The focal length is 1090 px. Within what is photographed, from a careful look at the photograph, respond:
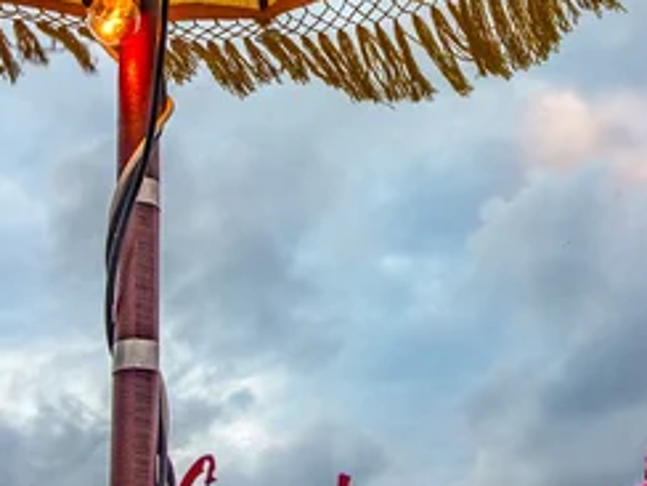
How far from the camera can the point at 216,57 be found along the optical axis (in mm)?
2951

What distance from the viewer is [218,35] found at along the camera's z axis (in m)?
2.91

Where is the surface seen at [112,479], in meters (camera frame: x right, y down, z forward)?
(-0.28, 0.31, 1.53)

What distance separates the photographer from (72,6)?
282cm

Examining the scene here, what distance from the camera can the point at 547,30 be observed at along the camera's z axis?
8.81 ft

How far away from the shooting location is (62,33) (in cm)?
294

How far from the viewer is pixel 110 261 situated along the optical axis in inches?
53.1

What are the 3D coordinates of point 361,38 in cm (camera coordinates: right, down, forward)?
(10, -54, 284)

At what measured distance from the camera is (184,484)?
5.86 ft

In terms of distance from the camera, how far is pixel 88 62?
10.1 ft

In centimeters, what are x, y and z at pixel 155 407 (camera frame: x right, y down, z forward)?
(-22, 21, 148)

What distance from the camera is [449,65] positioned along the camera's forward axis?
2791 mm
